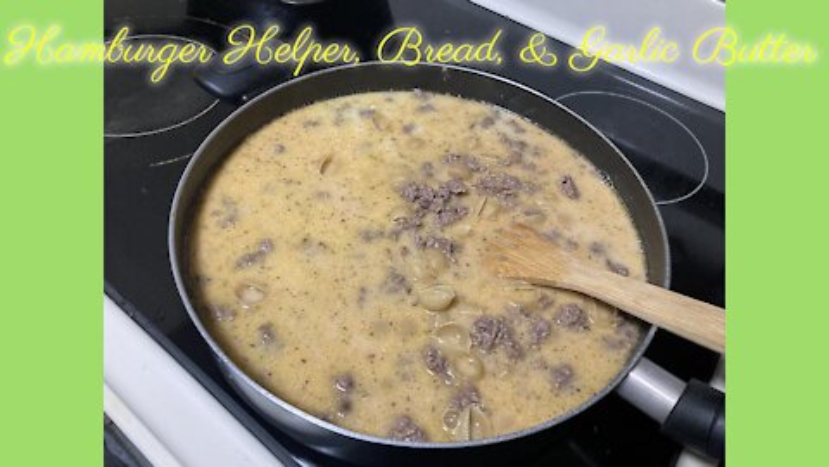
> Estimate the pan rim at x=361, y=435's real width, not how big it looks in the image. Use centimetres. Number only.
27.6
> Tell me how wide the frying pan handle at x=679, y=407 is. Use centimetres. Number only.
3.3
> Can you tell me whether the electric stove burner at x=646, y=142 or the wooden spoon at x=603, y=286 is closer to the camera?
wooden spoon
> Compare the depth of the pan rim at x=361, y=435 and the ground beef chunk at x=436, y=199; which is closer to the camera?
pan rim
